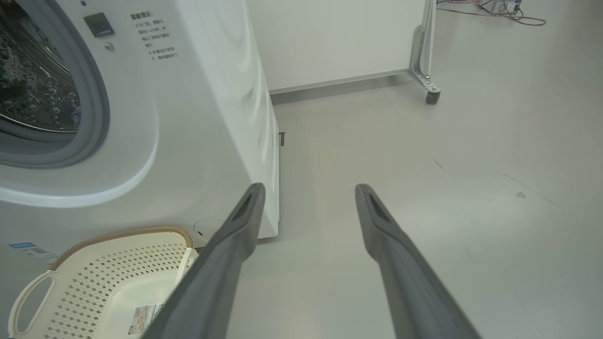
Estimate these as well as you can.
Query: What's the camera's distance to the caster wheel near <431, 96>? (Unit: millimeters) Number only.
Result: 791
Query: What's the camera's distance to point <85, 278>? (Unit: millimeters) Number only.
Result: 426
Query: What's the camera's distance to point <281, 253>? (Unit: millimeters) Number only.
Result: 492
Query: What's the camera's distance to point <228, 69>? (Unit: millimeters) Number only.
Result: 321
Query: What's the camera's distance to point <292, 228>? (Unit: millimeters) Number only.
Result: 530
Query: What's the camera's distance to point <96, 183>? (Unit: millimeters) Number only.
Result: 358
